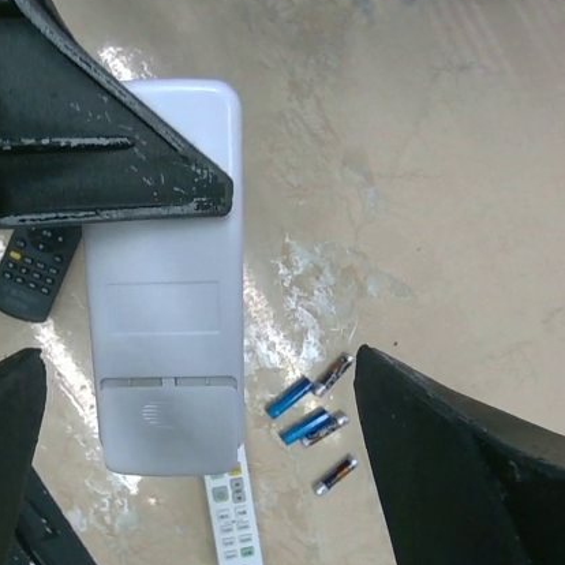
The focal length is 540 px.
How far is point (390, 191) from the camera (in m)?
0.44
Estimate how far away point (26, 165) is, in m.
0.16
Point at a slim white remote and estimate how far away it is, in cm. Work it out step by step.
Pixel: (228, 490)
Edge pixels: (211, 516), (254, 509)
Span in pixels = sqrt((254 - 211)^2 + (516 - 509)^2) = 44 px
Actual span ≈ 3.4 cm
Distance = focal length * actual span / span in pixels = 540 * 3.4 / 44 = 41.7 cm
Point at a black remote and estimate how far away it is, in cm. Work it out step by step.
Pixel: (25, 285)
Edge pixels: (4, 254), (62, 278)
Span in pixels = sqrt((62 - 4)^2 + (278 - 254)^2) = 63 px
Actual span ≈ 4.5 cm
Distance = focal length * actual span / span in pixels = 540 * 4.5 / 63 = 38.6 cm
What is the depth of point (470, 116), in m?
0.44
